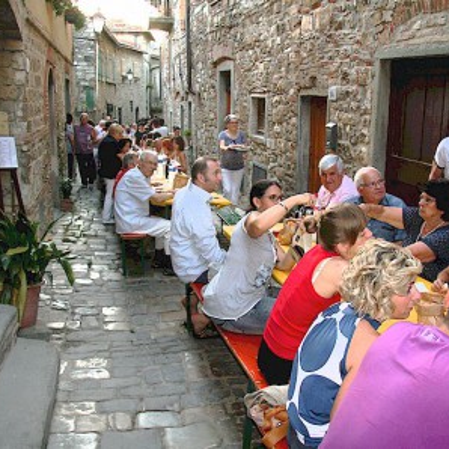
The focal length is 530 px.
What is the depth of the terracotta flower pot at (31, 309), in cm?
441.8
